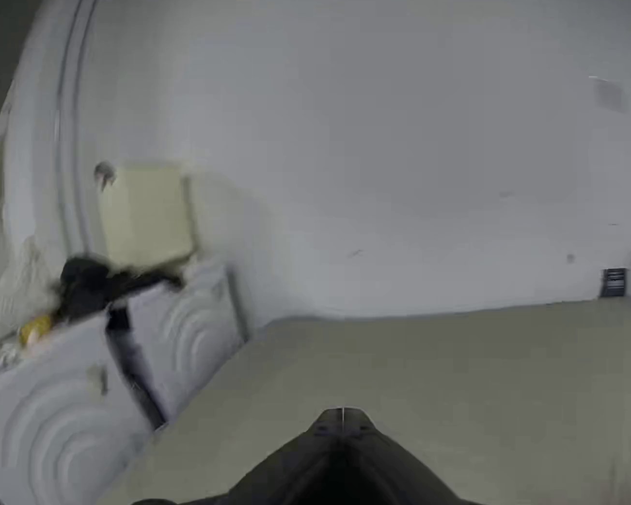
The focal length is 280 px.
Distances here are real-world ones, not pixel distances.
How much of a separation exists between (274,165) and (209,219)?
1.467 ft

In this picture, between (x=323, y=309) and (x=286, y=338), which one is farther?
(x=323, y=309)

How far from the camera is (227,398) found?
2.305 ft

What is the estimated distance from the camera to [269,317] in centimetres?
135.8

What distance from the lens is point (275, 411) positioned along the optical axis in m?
0.617

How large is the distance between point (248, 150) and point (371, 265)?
2.537 feet

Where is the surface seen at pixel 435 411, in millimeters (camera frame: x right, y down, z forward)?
(265, 349, 499)

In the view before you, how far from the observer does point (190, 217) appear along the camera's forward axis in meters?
1.387

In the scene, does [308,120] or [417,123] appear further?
[308,120]

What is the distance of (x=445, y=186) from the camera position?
0.997 metres

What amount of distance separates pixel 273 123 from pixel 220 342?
988 millimetres

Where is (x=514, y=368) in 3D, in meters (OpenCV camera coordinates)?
(0.535, 0.297, 0.560)

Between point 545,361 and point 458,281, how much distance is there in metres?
0.528

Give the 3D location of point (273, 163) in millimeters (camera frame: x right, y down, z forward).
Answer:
(-194, -404, 1203)

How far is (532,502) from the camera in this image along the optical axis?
8.17 inches

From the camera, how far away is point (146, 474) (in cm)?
42.3

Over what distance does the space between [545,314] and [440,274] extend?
477 millimetres

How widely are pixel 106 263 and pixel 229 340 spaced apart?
0.632 m

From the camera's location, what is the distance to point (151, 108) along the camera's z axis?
4.466 ft

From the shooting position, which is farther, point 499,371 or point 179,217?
point 179,217

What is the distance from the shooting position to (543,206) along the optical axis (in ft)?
2.855
